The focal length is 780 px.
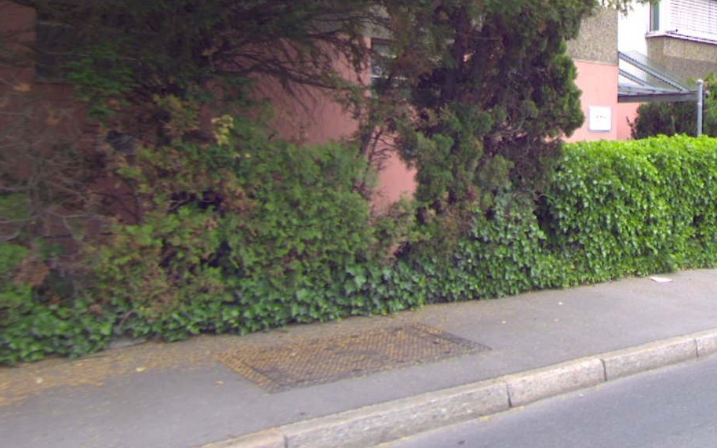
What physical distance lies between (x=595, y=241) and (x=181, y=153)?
4.48m

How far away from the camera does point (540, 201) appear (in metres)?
8.23

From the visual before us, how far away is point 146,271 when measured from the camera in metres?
5.82

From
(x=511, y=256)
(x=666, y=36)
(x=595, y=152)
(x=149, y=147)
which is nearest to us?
(x=149, y=147)

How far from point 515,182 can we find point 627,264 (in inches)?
66.6

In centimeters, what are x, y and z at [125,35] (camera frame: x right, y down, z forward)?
(-171, -136, 609)

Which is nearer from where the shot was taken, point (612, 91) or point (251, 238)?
point (251, 238)

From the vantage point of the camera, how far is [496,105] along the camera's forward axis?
23.3ft

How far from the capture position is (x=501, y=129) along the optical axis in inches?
306

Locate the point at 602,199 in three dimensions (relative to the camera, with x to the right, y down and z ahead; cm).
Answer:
(263, -23, 813)

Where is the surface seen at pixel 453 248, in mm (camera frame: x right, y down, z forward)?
(863, 216, 7070)

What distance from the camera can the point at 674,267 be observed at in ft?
28.5

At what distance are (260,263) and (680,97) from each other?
34.4 feet

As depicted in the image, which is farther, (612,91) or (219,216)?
(612,91)

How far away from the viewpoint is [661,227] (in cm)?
865

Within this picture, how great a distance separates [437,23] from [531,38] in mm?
936

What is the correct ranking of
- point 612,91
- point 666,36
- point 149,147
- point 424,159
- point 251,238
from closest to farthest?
point 149,147 < point 251,238 < point 424,159 < point 612,91 < point 666,36

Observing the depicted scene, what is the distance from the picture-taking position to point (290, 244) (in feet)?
19.9

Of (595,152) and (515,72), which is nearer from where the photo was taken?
(515,72)

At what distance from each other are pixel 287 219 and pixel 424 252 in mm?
1461

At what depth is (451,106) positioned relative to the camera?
688cm

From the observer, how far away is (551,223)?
792 centimetres

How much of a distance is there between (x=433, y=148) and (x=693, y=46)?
12382mm
